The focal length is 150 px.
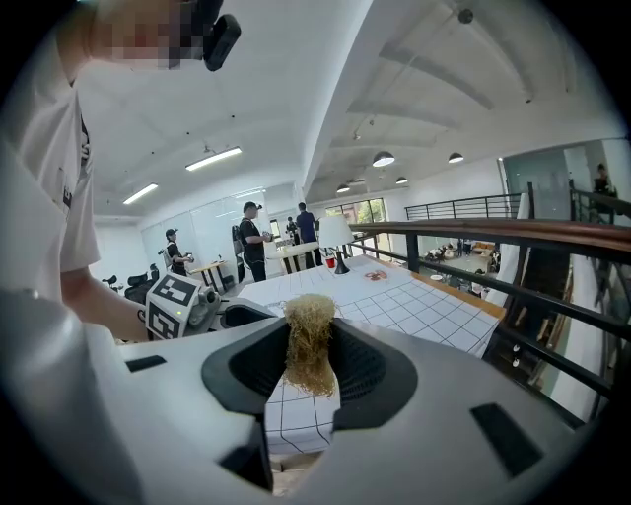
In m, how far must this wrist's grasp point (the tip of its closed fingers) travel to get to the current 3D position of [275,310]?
0.62

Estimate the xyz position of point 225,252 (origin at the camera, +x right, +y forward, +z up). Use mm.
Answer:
(-2420, 3804, -121)

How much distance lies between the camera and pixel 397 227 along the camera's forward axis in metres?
0.85

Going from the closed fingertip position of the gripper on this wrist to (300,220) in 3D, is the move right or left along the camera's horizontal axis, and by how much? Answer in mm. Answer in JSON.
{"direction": "left", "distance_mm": 266}

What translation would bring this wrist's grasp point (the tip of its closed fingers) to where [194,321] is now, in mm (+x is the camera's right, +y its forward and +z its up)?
(-155, 55, -48)

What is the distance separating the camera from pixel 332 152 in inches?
173.26

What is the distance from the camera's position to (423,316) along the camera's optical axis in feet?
1.25

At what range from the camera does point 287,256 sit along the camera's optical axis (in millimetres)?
2126

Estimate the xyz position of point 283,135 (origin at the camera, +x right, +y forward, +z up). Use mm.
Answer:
(-739, 3262, 2876)

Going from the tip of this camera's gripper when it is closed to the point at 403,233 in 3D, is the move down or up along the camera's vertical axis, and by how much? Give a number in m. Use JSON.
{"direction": "up", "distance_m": 0.141}

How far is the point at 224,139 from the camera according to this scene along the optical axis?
2770 millimetres

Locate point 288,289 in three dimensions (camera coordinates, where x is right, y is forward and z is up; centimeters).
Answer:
(-14.5, 87.5, -25.3)

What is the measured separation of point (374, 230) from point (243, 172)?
12.492 ft

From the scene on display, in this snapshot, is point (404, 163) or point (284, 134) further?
point (404, 163)

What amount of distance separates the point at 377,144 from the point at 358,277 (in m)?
5.57

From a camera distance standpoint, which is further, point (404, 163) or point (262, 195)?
point (404, 163)

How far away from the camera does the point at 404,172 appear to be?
5891mm

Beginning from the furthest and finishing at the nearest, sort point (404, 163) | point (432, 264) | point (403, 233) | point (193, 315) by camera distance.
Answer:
point (404, 163) > point (403, 233) > point (432, 264) > point (193, 315)

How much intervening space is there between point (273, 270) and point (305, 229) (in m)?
1.53

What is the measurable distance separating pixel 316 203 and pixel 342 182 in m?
1.39

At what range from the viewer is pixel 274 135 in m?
3.19

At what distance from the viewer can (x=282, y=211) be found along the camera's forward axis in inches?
171.60

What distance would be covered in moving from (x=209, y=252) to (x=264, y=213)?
193.4 cm

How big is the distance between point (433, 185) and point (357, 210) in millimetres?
3590

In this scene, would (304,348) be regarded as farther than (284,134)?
No

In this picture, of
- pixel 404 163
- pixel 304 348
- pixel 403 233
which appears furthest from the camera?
pixel 404 163

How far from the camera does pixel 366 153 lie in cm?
479.9
